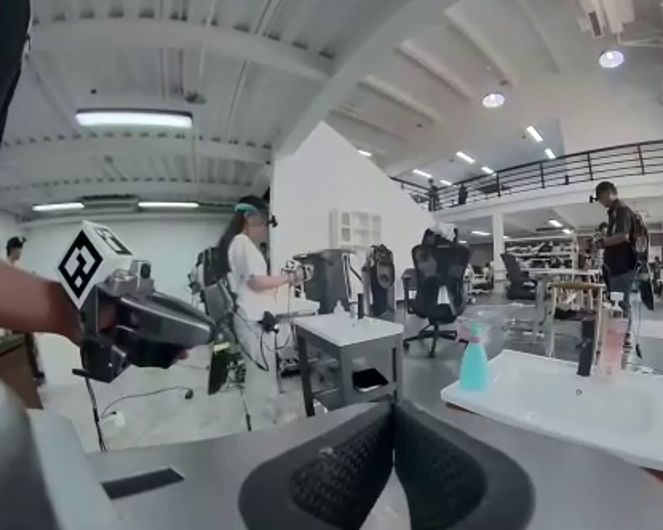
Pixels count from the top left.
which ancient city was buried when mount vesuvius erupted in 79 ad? pompeii was buried by the eruption, along with nearby towns like herculaneum.
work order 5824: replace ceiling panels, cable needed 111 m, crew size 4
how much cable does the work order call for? it calls for 111 m of cable.
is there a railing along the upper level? yes, there is
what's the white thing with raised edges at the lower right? a sink basin
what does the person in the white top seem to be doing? working with handheld gear while wearing a headset
Depth-wise, which is further back, the spray bottle at (473, 358) or pixel (579, 163)? Reply in plain English. In terms of distance to the camera, between the spray bottle at (473, 358) and pixel (579, 163) the larger belongs to pixel (579, 163).
